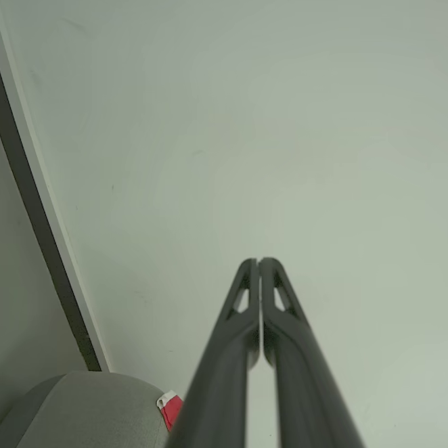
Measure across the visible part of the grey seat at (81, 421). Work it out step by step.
True span ≈ 29.5 cm
Opposite edges: (3, 421), (163, 421)
Apparent span = 163 - 3 = 160 px
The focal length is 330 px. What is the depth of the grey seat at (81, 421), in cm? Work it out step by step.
Distance = focal length · true span / apparent span = 330 · 29.5 / 160 = 60.8 cm
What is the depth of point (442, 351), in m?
0.877
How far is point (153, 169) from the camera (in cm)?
64.4
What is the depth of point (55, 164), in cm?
64.3
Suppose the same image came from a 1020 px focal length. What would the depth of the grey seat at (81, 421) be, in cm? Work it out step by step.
Distance = focal length · true span / apparent span = 1020 · 29.5 / 160 = 188.1 cm
